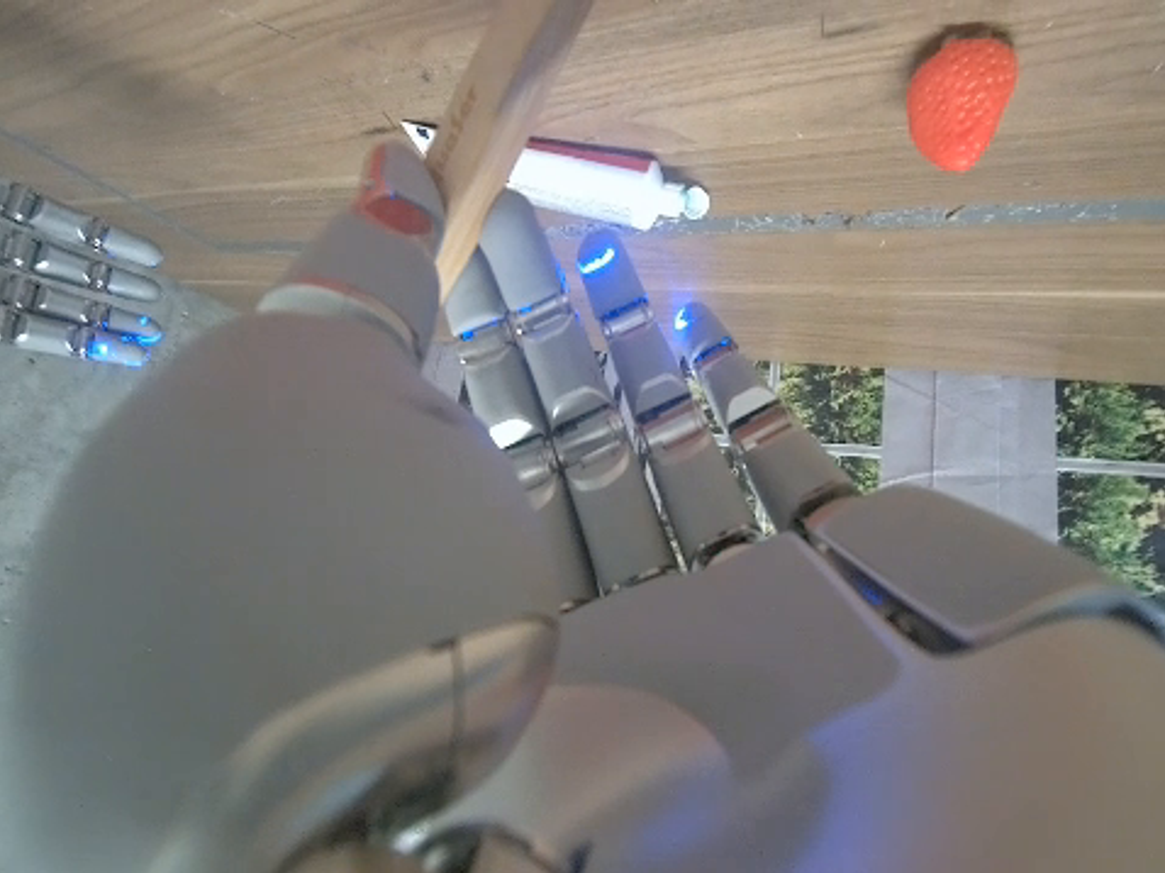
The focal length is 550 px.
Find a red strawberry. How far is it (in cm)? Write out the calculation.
Location: (966, 76)
Edges: (911, 78), (1001, 117)
Span in pixels = sqrt((1001 - 911)^2 + (117 - 78)^2) = 98 px
Real span: about 3.8 cm
Distance = focal length * real span / span in pixels = 550 * 3.8 / 98 = 21.3 cm
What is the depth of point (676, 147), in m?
0.32
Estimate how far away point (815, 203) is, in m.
0.35
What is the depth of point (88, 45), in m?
0.34
